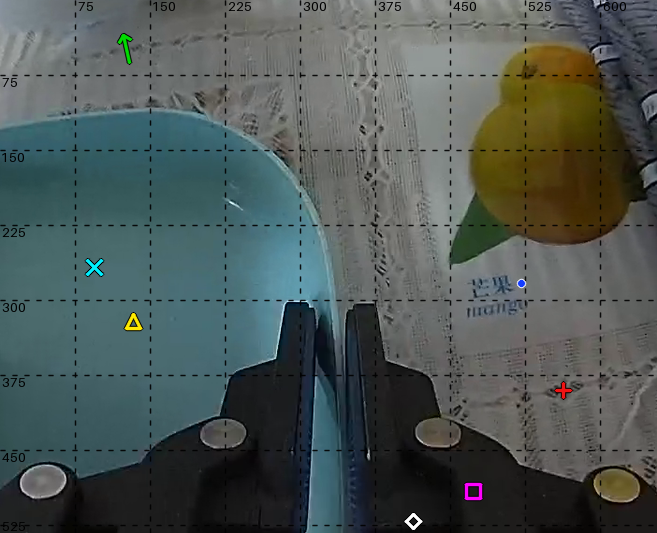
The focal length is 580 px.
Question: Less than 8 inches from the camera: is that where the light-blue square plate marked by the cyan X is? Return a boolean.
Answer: True

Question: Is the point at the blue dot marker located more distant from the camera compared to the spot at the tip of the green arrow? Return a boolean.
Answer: False

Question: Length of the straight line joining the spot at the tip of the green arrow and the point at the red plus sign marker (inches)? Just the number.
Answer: 7.0

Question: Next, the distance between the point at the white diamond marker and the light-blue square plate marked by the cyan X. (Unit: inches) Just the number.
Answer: 4.6

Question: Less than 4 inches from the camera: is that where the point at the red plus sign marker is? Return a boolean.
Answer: False

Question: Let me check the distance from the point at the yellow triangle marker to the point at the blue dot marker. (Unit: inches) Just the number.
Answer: 4.1

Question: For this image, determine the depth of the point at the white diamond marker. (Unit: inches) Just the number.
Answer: 2.8

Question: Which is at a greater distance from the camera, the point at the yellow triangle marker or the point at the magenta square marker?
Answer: point at the yellow triangle marker

